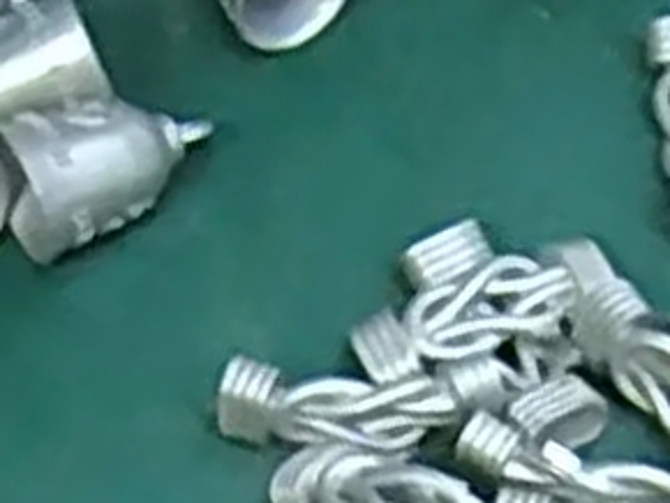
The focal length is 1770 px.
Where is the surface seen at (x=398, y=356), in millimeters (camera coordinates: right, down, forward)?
(11, 17, 293)

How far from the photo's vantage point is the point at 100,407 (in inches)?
11.83

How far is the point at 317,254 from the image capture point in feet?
1.035

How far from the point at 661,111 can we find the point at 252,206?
0.253ft

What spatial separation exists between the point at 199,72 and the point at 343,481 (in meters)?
0.092

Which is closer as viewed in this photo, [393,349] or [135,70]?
[393,349]

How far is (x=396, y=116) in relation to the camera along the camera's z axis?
330 millimetres

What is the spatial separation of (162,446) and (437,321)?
0.051 metres

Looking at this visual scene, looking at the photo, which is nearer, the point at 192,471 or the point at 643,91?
the point at 192,471

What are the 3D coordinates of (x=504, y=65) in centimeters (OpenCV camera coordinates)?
(3.2, -3.5, 33.5)

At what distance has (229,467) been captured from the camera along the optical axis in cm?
29.4

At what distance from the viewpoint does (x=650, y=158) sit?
32.6 centimetres

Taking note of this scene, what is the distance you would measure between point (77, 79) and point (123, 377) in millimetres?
53

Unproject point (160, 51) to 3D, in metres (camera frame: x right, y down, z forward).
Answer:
(-0.033, -0.037, 0.334)

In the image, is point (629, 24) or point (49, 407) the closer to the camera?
point (49, 407)

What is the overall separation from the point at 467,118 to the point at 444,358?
56mm

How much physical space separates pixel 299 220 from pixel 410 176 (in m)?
0.022

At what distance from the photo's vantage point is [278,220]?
319 millimetres

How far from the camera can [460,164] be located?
32.5cm

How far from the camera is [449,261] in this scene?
30.2cm

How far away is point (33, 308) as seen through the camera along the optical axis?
0.309 meters
